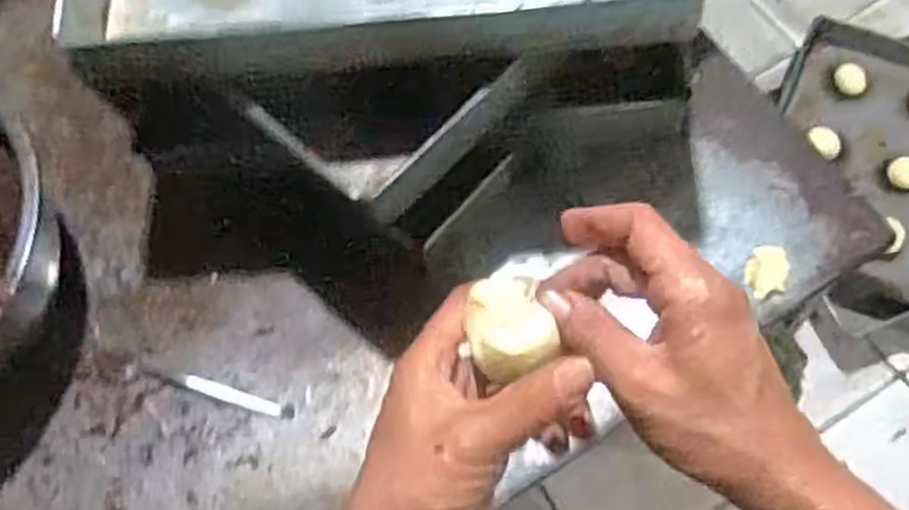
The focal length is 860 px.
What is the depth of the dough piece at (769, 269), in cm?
73.2
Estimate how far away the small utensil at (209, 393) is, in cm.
72.7
